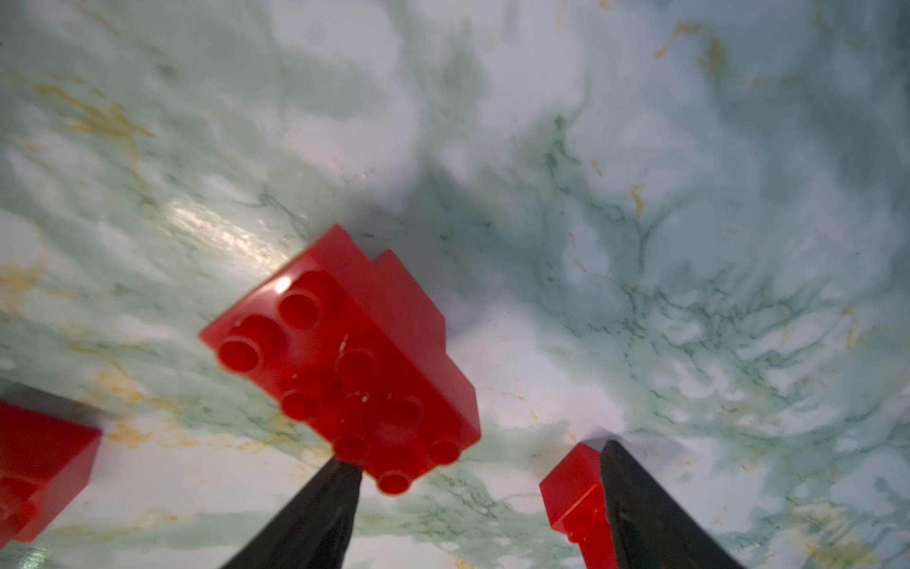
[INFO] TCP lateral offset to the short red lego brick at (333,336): left by 0.030 metres
